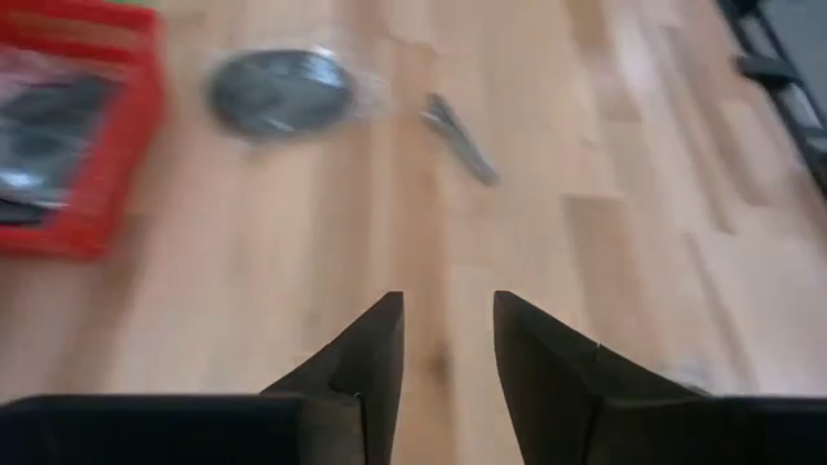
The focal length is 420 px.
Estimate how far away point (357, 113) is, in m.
0.308
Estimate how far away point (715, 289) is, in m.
0.282
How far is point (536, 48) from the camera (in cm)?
37.2
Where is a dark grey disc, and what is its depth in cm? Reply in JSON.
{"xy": [279, 89], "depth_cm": 29.5}
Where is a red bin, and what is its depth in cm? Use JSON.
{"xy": [96, 32], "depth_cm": 25.3}
